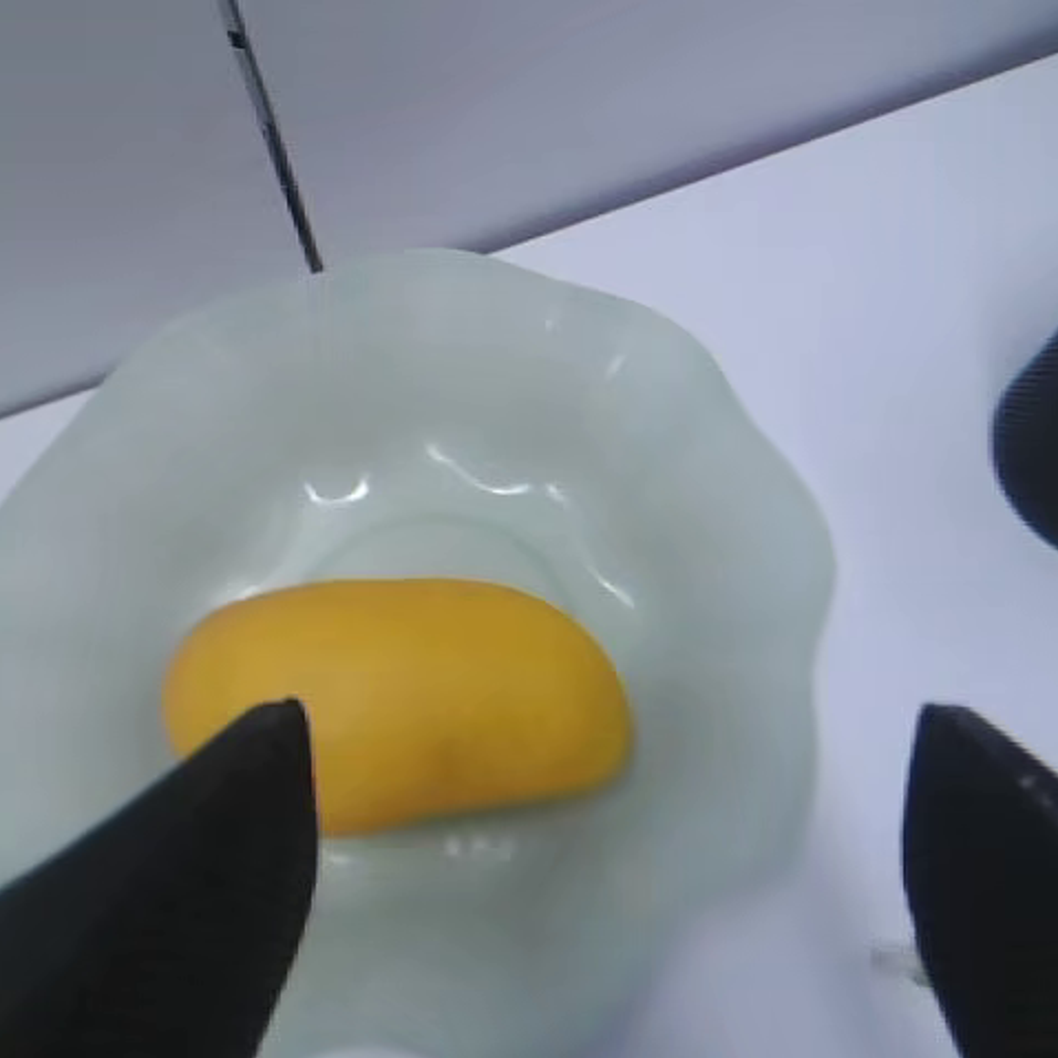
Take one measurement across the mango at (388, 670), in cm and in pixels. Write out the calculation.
Physical span: about 6.0 cm
Endpoints: (372, 581), (415, 821)
Span in the image = sqrt((415 - 372)^2 + (821 - 581)^2) = 244 px
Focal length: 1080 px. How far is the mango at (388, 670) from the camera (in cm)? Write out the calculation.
Depth = focal length * physical span / span in the image = 1080 * 6.0 / 244 = 26.6 cm
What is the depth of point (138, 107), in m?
0.264
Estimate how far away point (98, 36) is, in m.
0.246
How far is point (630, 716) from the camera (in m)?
0.299
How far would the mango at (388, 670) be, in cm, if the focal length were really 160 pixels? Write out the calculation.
Depth = focal length * physical span / span in the image = 160 * 6.0 / 244 = 3.9 cm
